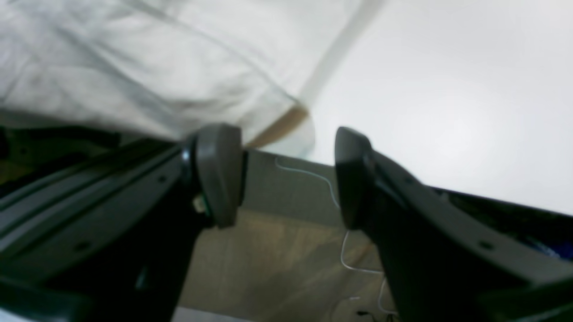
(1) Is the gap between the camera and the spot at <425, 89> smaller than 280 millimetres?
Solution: yes
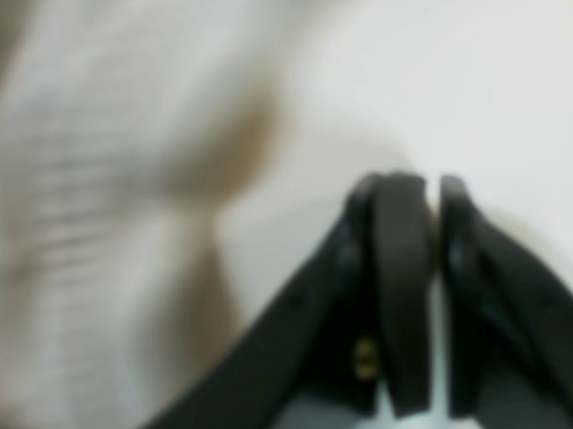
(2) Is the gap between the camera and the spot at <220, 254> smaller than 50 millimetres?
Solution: no
